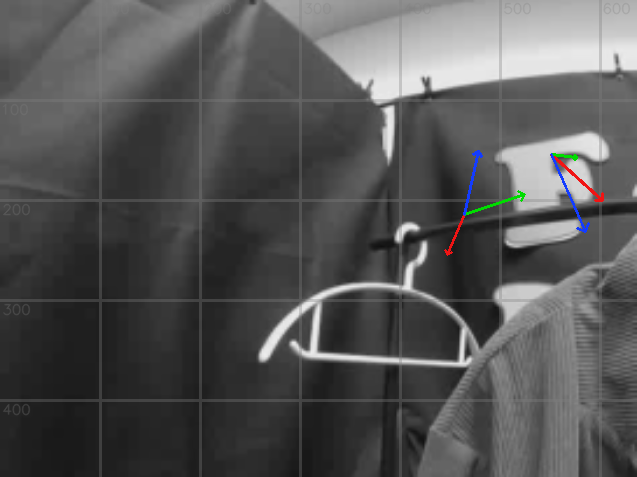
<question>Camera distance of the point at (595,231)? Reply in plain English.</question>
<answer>The camera is 78.3 cm from the point at (595,231).</answer>
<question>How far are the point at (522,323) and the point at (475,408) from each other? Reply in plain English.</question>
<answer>Close to 7.1 cm.</answer>
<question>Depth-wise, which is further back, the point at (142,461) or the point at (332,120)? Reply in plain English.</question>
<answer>I think the point at (332,120).</answer>
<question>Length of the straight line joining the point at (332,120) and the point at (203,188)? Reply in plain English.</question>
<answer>Just about 45.4 cm.</answer>
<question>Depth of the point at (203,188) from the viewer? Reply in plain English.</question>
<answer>65.3 cm or so.</answer>
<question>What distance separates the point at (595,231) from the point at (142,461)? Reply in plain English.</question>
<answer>Close to 94.8 cm.</answer>
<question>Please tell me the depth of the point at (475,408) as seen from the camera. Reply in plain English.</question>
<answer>23.9 cm.</answer>
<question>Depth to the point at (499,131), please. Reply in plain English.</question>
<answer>Around 101.4 cm.</answer>
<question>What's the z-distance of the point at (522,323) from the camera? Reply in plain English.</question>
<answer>Maybe 24.8 cm.</answer>
